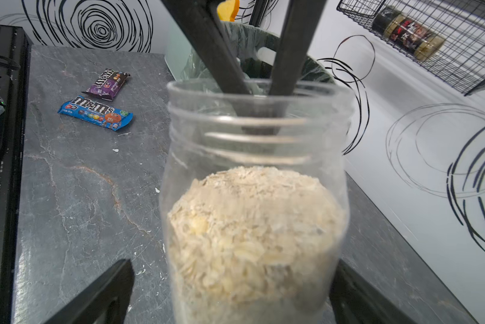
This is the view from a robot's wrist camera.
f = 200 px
Query: If a scanner bar swept this photo starting at its right side, which would it pass over later, the jar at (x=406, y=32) or the blue candy packet at (x=112, y=118)?
Result: The blue candy packet
Query: If the picture were flipped upside down, would the blue candy packet at (x=112, y=118) be above the jar?
Result: Yes
Query: Which of the blue candy packet at (x=112, y=118) or the jar survives longer if the picture is cropped downward from its top?
Result: The blue candy packet
Query: After rotating the picture a whole turn, is the jar on the left or right of the blue candy packet at (x=112, y=118)?
Result: Right
